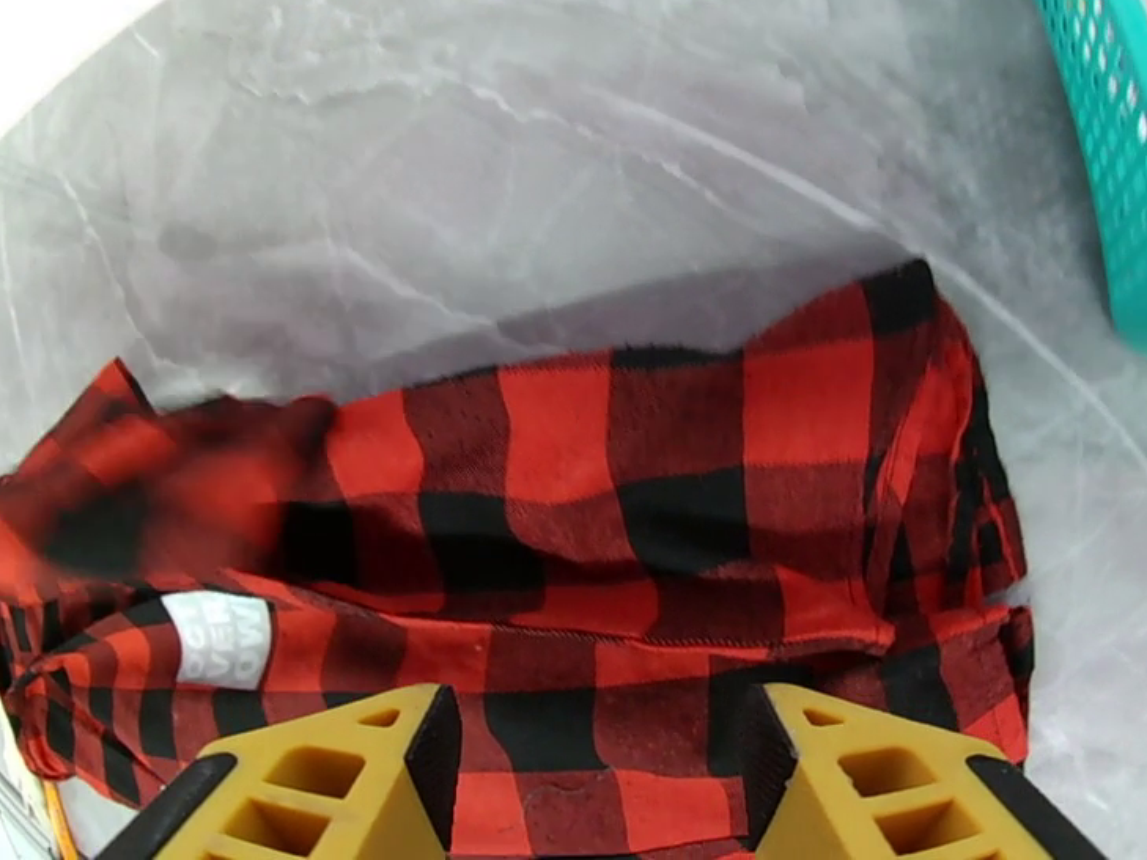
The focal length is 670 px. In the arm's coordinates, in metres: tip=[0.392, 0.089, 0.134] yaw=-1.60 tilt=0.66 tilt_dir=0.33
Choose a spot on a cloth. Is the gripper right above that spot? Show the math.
Cloth: pixel (598, 543)
Where the gripper would land: (699, 596)
Error right in the image ≈ -0.030 m
Error up in the image ≈ 0.016 m
Image right, in the arm's axes = (cos(yaw), sin(yaw)) = (cos(-1.60), sin(-1.60)) = (-0.029, -1.000)
Image up, in the arm's axes = (-sin(yaw), cos(yaw)) = (1.000, -0.029)
Move = error right · image right + error up · image up = -0.030 · (-0.029, -1.000) + 0.016 · (1.000, -0.029) = (0.017, 0.030) m
Target = tip + move = (0.392, 0.089) + (0.017, 0.030) = (0.409, 0.119) m
Length of the move = √(0.017² + 0.030²) = 0.034 m
Lined up (within 0.02 m)? 0.034 ≥ 0.02, so no
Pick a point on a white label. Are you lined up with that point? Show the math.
White label: pixel (222, 629)
Where the gripper would land: (699, 596)
Error right in the image ≈ -0.216 m
Error up in the image ≈ -0.040 m
Image right, in the arm's axes = (cos(yaw), sin(yaw)) = (cos(-1.60), sin(-1.60)) = (-0.029, -1.000)
Image up, in the arm's axes = (-sin(yaw), cos(yaw)) = (1.000, -0.029)
Move = error right · image right + error up · image up = -0.216 · (-0.029, -1.000) + (-0.040) · (1.000, -0.029) = (-0.034, 0.217) m
Target = tip + move = (0.392, 0.089) + (-0.034, 0.217) = (0.358, 0.306) m
Length of the move = √((-0.034)² + 0.217²) = 0.220 m
Lined up (within 0.02 m)? 0.220 ≥ 0.02, so no
